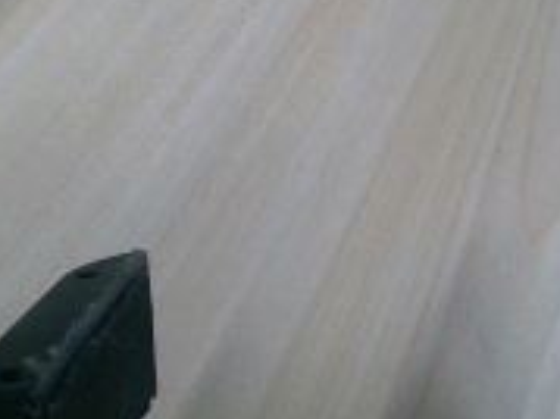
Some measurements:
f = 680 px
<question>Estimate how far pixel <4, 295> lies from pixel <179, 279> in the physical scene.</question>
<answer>About 32 mm.</answer>
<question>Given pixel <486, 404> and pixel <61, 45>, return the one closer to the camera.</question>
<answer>Pixel <486, 404>.</answer>
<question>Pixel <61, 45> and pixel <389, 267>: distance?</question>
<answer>About 87 mm.</answer>
